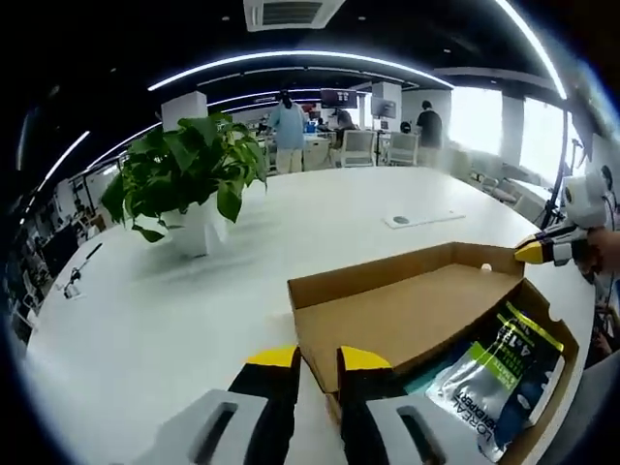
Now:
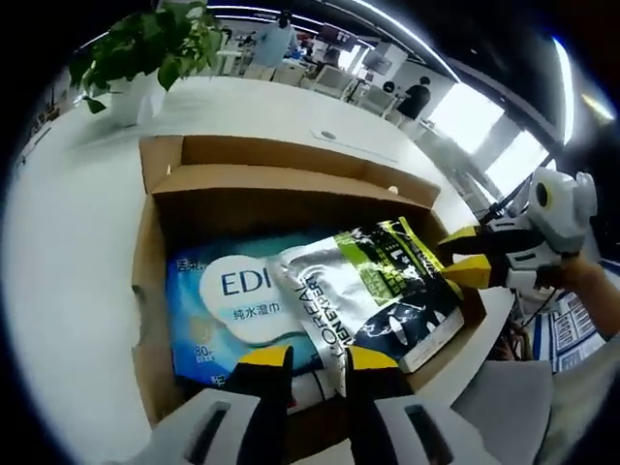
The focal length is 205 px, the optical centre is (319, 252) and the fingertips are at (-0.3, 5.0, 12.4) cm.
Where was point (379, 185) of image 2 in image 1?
[470, 265]
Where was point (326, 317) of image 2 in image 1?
[477, 416]
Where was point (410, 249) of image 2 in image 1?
[520, 330]
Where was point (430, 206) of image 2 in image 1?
[522, 275]
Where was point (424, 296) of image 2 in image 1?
[537, 365]
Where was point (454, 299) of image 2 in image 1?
[557, 353]
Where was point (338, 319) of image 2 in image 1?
[485, 414]
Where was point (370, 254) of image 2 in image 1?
[496, 353]
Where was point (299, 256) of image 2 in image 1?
[449, 380]
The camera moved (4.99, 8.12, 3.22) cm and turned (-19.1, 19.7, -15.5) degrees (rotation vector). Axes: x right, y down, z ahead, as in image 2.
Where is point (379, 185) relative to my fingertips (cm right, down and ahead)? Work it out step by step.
Same point in image 1: (470, 265)
Lens distortion: too large to triangulate
Depth ~ 31.0 cm
Right of the camera ~ 9.7 cm
Down from the camera ~ -10.8 cm
Offset = (right, down, depth) - fingertips = (9.7, -10.8, 31.0) - (-0.3, 5.0, 12.4) = (10.0, -15.8, 18.6) cm
Between the fingers? no
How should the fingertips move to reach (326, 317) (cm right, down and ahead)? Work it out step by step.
Same point in image 1: (477, 416)
Lens distortion: too large to triangulate
Depth ~ 13.7 cm
Right of the camera ~ 0.5 cm
Down from the camera ~ 4.5 cm
Offset = (right, down, depth) - fingertips = (0.5, 4.5, 13.7) - (-0.3, 5.0, 12.4) = (0.8, -0.5, 1.3) cm
Between the fingers? maybe
